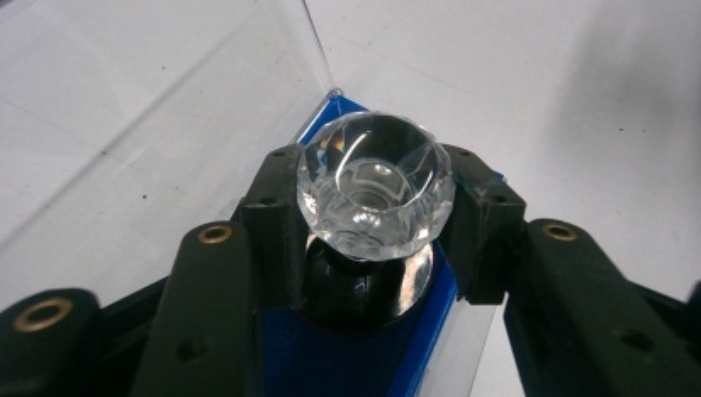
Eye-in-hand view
* **the round black stamp at [377, 195] range from camera:** 84 mm
* **point [9, 77] range from camera:** 175 mm
* **point [613, 82] range from camera:** 210 mm
* **point [50, 323] range from camera:** 55 mm
* **point [82, 89] range from camera:** 176 mm
* **point [353, 60] range from camera:** 200 mm
* **point [106, 16] depth estimate:** 199 mm
